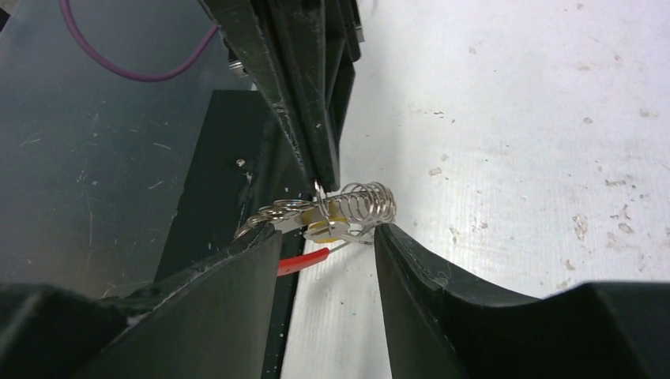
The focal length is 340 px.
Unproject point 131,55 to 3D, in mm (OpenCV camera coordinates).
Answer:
(-257, -171, 434)

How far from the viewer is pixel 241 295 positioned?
0.090 m

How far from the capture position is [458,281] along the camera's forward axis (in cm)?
8.3

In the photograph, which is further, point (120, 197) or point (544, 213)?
point (120, 197)

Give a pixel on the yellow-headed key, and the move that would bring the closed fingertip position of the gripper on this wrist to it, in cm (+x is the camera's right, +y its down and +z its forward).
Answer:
[330,223], offset (0.2, 0.0, 2.7)

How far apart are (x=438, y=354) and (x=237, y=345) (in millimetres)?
50

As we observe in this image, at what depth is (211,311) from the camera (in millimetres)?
68

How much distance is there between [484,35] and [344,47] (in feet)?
0.818

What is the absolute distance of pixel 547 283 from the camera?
266 millimetres

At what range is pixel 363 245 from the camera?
0.987 ft

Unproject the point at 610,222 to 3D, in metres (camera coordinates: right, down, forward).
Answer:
(0.225, 0.027, 0.274)

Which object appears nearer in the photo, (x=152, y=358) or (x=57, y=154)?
(x=152, y=358)

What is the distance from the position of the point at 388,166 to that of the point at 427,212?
56mm

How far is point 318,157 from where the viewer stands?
0.512ft

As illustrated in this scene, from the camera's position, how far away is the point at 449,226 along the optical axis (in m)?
0.294

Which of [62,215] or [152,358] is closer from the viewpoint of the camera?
[152,358]

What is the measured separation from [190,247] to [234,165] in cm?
9.0

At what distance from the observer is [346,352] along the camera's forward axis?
27.2cm
